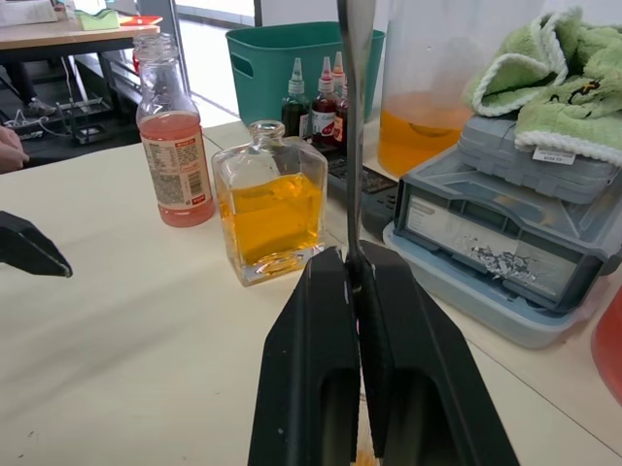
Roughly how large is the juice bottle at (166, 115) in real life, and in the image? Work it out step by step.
Actual size ≈ 19.0 cm
Endpoints: (147, 36), (194, 225)
Size in pixels = √((194 − 147)² + (225 − 36)²) = 195 px
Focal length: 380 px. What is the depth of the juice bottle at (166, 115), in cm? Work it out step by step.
Distance = focal length × actual size / size in pixels = 380 × 19.0 / 195 = 37.0 cm
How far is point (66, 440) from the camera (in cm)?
24.0
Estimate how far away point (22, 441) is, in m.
0.239
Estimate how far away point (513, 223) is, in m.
0.289
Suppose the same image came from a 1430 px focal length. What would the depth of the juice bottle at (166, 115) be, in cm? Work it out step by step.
Distance = focal length × actual size / size in pixels = 1430 × 19.0 / 195 = 139.3 cm
